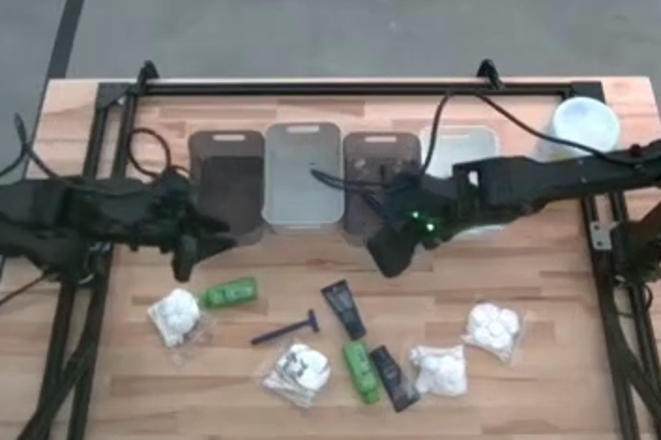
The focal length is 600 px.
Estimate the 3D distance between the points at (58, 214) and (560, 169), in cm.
61.9
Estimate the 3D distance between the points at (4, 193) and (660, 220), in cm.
86.2
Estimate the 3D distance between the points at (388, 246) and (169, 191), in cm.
30.3
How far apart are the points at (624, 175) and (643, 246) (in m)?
0.255
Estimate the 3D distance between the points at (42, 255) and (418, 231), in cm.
56.0
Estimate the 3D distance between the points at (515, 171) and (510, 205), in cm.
4.3
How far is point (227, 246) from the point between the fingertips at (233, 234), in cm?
3.2
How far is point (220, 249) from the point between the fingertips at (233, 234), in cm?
4.0
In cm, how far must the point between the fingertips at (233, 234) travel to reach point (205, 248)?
5.9
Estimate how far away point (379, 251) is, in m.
0.809
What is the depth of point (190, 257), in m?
0.768
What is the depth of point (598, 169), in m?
0.681
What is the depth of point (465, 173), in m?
0.753
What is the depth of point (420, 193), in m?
0.727
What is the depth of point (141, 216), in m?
0.795
